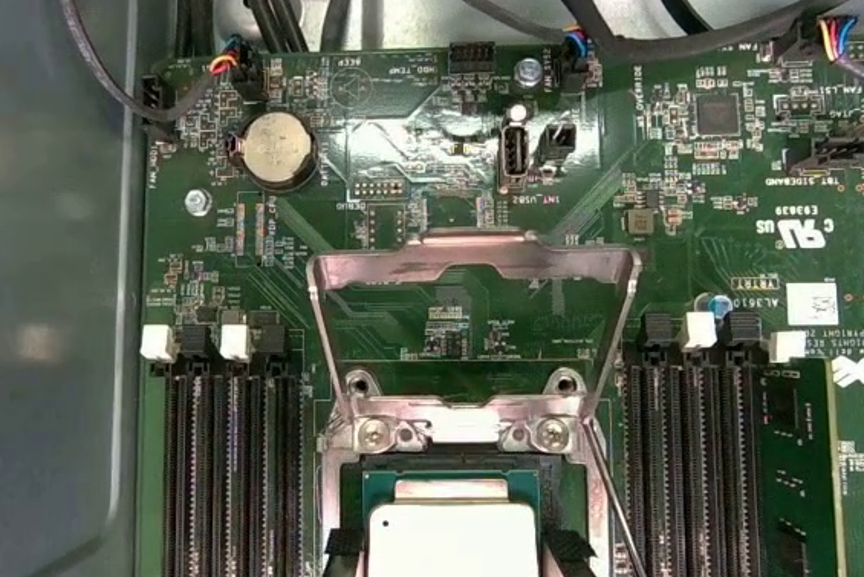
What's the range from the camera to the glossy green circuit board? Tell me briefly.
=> Estimated at 16.6 cm.
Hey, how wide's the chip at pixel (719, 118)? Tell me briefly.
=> Approximately 1.1 cm.
